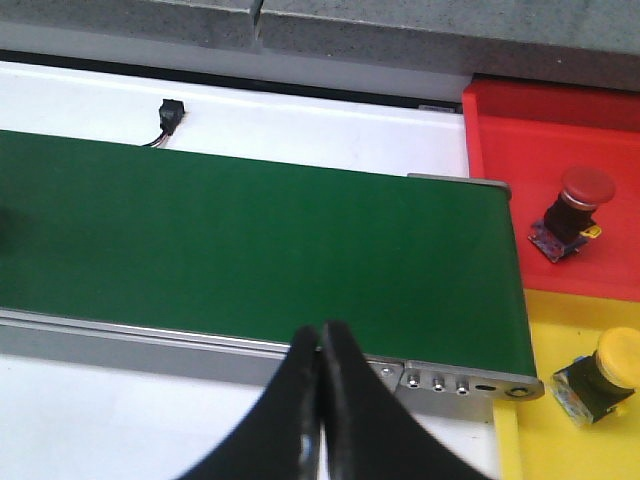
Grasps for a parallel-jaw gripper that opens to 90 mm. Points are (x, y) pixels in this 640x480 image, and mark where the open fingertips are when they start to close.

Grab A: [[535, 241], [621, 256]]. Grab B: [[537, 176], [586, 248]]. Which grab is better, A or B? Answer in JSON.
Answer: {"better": "B", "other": "misses"}

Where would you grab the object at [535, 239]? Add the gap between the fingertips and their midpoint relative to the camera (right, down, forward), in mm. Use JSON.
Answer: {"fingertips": [[535, 189], [607, 229]], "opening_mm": 59, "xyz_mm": [200, -15, 391]}

